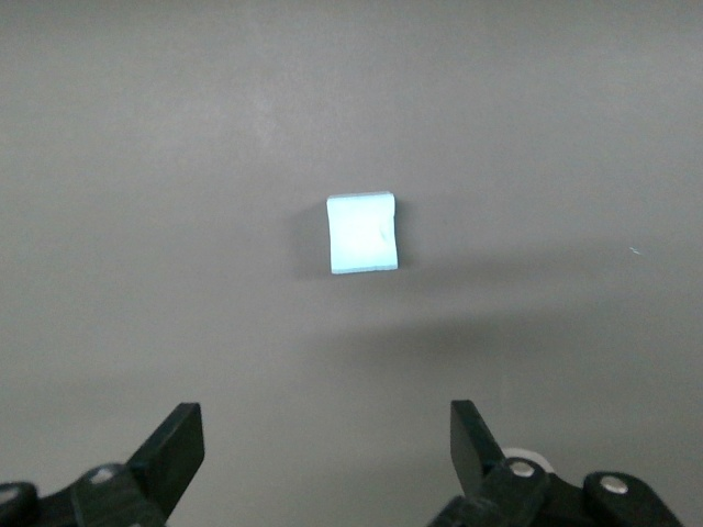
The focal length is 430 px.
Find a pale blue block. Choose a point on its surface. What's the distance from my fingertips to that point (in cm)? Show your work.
Where the fingertips would meet: pixel (328, 429), depth ≈ 16.4 cm
Pale blue block: pixel (363, 231), depth ≈ 35.8 cm
Ahead = object depth − fingertip depth = 35.8 − 16.4 = 19.4 cm
Right of the fingertips ≈ 1.7 cm
Down from the fingertips ≈ -9.3 cm
Distance = √(ahead² + right² + down²) = √(19.4² + 1.7² + (-9.3)²) = 21.6 cm
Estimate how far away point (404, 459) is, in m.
0.46
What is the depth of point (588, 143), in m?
0.40
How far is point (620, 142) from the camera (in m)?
0.40
